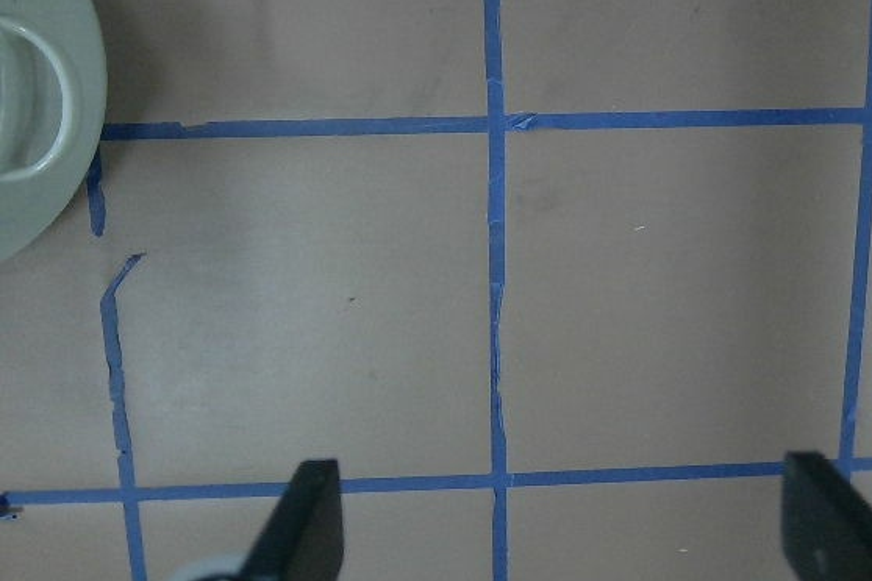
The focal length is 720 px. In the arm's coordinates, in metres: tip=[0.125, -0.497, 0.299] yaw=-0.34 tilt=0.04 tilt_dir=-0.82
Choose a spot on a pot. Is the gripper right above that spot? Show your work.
Pot: pixel (33, 99)
Going straight down, the gripper lands at: (506, 248)
Offset right in the image: about -0.222 m
Offset up in the image: about 0.092 m
Image right, in the arm's axes = (cos(yaw), sin(yaw)) = (cos(-0.34), sin(-0.34)) = (0.943, -0.333)
Image up, in the arm's axes = (-sin(yaw), cos(yaw)) = (0.333, 0.943)
Move = offset right * image right + offset up * image up = -0.222 * (0.943, -0.333) + 0.092 * (0.333, 0.943) = (-0.179, 0.161) m
New position = tip + move = (0.125, -0.497) + (-0.179, 0.161) = (-0.054, -0.336) m
Length of the move = sqrt((-0.179)^2 + 0.161^2) = 0.241 m
Lined up (within 0.02 m)? 0.241 >= 0.02, so no
